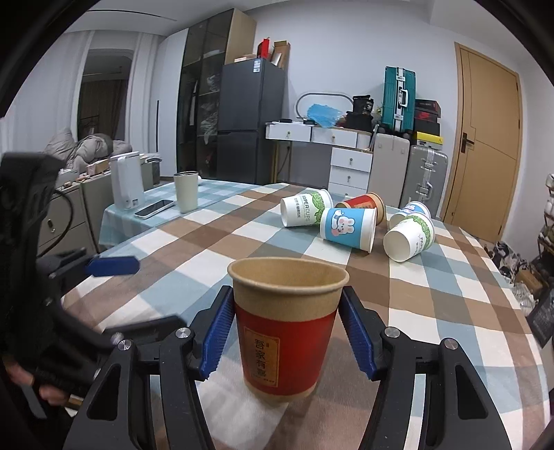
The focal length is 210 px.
Operator: Relative to the camera, is the surface at (173, 134) nearer than the surface at (276, 387)? Yes or no?
Robot: No.
Operator: Relative to the camera, is the surface at (349, 194) nearer than the surface at (295, 98)? Yes or no?
Robot: Yes.
Operator: Relative to the camera, is the surface at (421, 246) nearer than the surface at (349, 160)? Yes or no?
Robot: Yes.
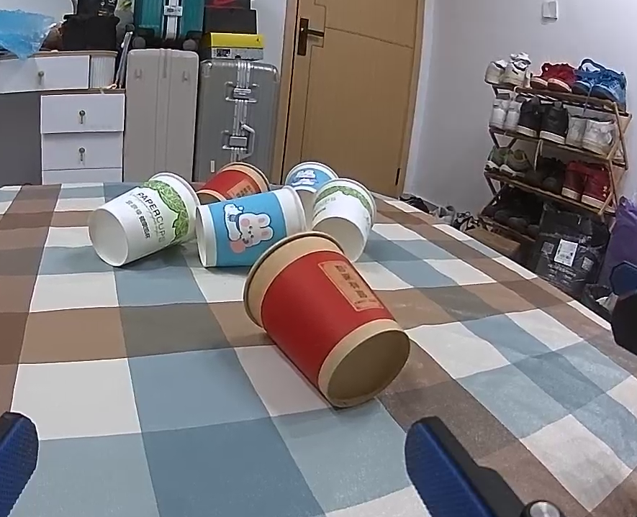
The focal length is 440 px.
Operator: Relative to the camera, is the surface at (223, 24) nearer than the surface at (273, 18)? Yes or no?
Robot: Yes.
Operator: Relative to the camera, is the surface at (84, 117) nearer than the surface at (309, 103)? Yes or no?
Robot: Yes.
Operator: Relative to the camera, is the surface at (407, 398) nearer than the surface at (440, 92)? Yes or no?
Robot: Yes.
